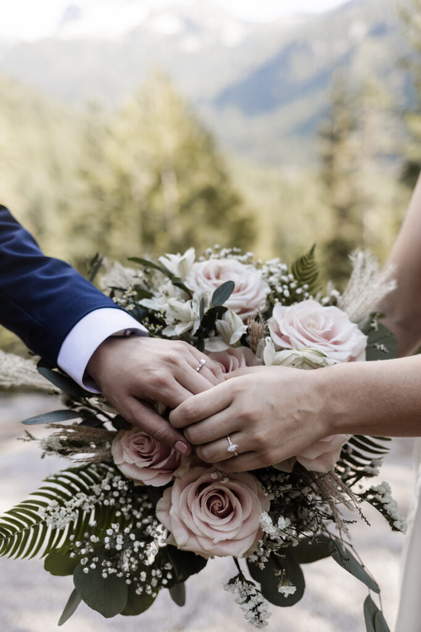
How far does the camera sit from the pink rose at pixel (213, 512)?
49.5 centimetres
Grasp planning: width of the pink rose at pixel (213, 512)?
8.5 centimetres
